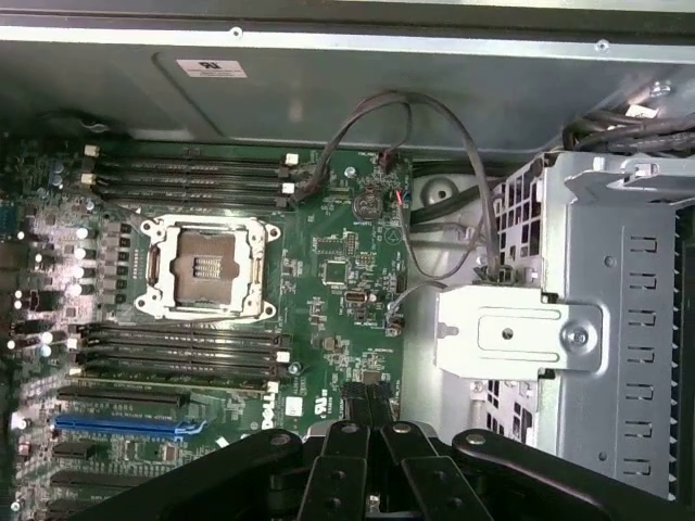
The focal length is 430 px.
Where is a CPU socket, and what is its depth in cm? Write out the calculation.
Location: (206, 259)
Edge pixels: (147, 265), (261, 271)
Size in the image = √((261 − 147)² + (271 − 265)²) = 114 px
Real size ≈ 8.3 cm
Distance = focal length × real size ÷ size in the image = 430 × 8.3 ÷ 114 = 31.3 cm
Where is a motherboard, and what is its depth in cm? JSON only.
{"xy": [191, 309], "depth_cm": 30.5}
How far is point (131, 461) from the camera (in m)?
0.31
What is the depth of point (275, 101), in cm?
24.0
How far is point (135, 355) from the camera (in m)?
0.31
